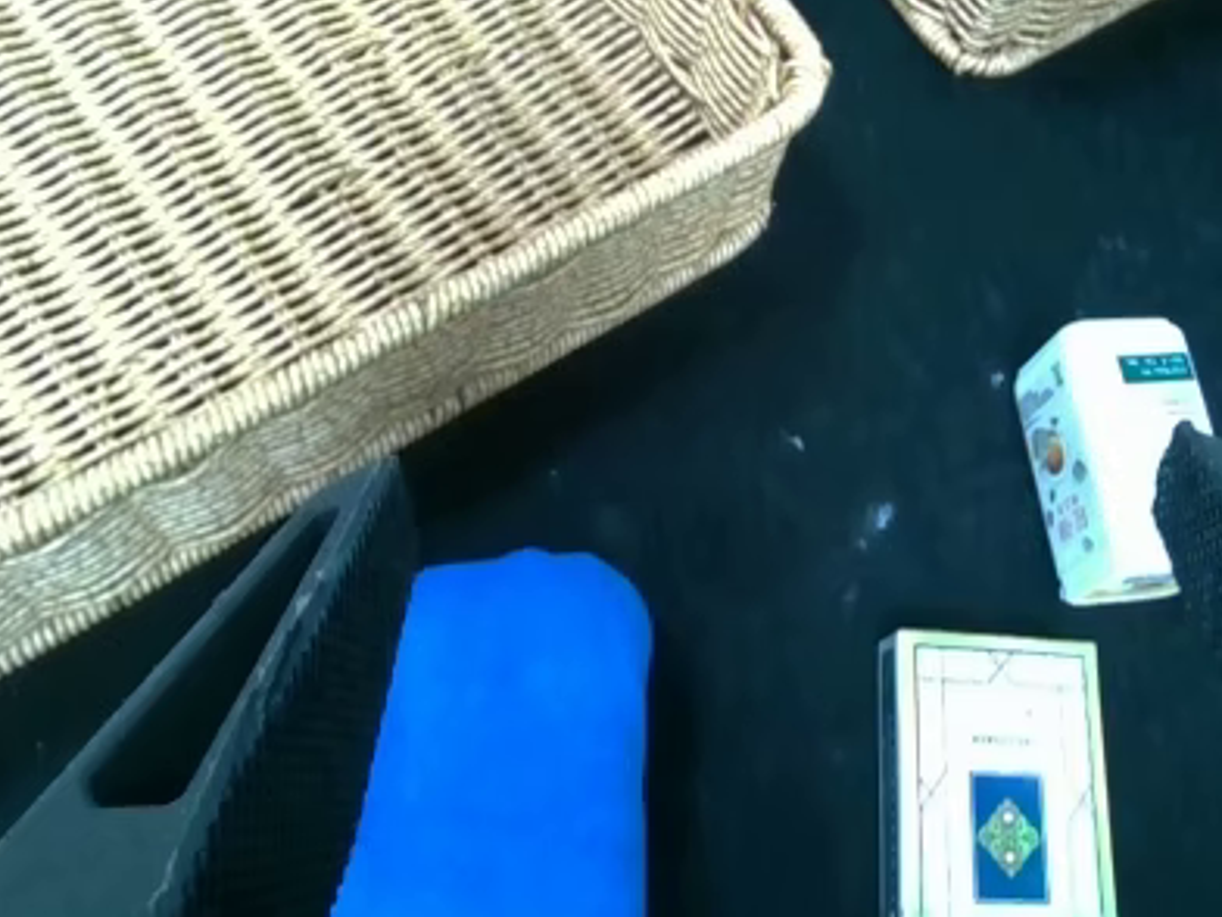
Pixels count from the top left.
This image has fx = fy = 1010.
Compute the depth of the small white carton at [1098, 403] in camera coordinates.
0.289 meters
